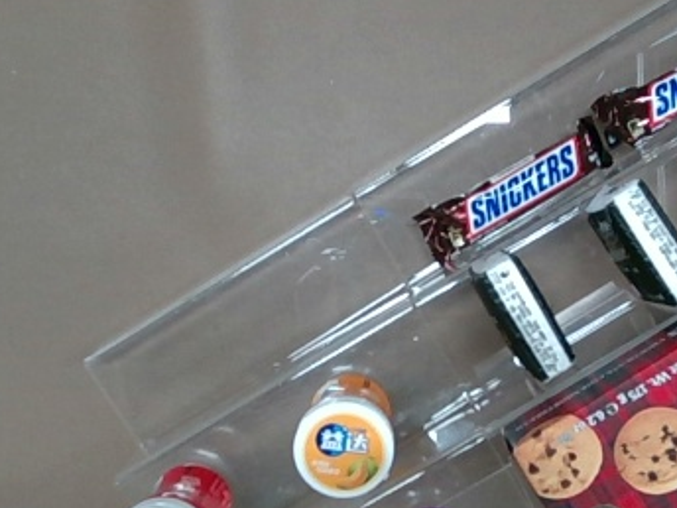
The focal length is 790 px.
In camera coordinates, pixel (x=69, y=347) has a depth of 59.2 centimetres.
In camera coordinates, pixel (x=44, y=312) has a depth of 59.2 centimetres.
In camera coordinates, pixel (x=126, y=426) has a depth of 59.2 centimetres.
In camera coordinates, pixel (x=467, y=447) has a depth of 46.2 centimetres.
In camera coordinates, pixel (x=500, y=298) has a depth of 41.5 centimetres.
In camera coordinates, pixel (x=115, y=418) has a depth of 59.3 centimetres.
